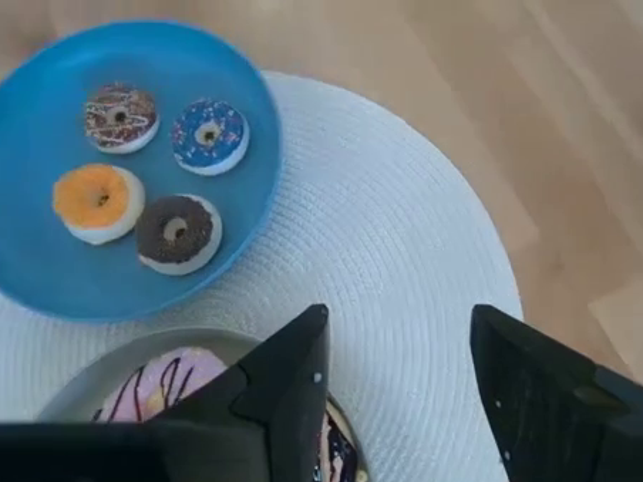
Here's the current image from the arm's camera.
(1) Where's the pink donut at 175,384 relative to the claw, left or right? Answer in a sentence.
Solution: The pink donut at 175,384 is positioned to the gripper's left.
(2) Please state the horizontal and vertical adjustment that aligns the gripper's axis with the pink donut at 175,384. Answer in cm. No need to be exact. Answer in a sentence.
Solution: Move the gripper 10 centimetres to the left and 8 centimetres down.
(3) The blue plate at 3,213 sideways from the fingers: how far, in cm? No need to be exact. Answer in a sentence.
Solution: The sideways correction needed to align the end effector with the blue plate at 3,213 is 24 centimetres to the left.
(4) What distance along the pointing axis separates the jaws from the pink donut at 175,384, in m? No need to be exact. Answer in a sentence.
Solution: To be level with the pink donut at 175,384, the gripper must still advance 0.09 metres.
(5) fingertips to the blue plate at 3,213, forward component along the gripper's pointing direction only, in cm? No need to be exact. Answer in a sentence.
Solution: The along-axis distance from the fingertips to the blue plate at 3,213 works out to 19 centimetres.
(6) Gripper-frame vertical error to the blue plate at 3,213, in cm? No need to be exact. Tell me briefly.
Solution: The gripper should go 2 centimetres down.
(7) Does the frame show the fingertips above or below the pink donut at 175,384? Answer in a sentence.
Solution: The fingertips appear above the pink donut at 175,384 in the frame.
